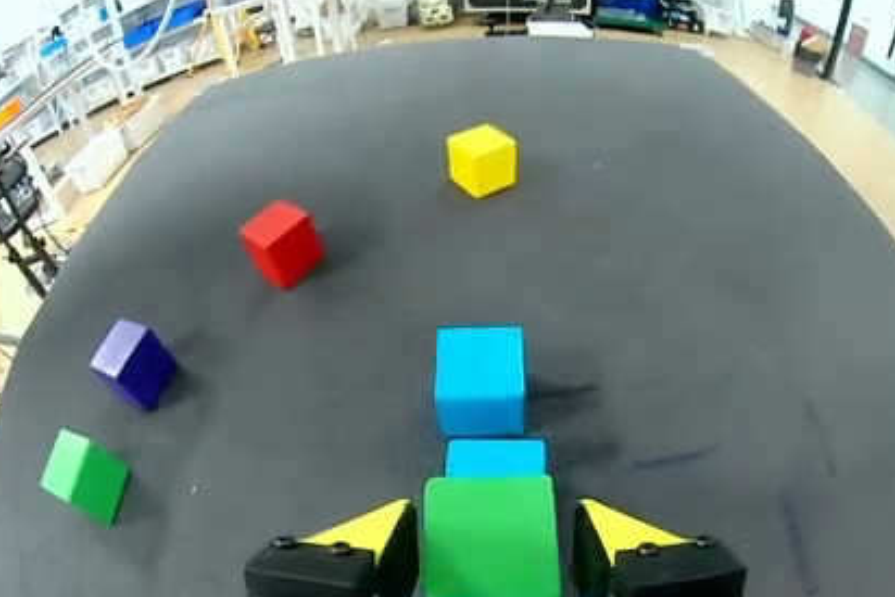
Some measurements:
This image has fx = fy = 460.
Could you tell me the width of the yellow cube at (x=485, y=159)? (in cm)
Close to 4.0 cm.
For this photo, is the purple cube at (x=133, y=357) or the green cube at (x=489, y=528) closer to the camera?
That would be the green cube.
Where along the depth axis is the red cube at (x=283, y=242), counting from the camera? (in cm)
It's about 20.4 cm away.
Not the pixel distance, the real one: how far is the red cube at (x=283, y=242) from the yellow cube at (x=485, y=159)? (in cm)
I get 12.0 cm.
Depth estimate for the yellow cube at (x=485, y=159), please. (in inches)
9.7 in from the camera.
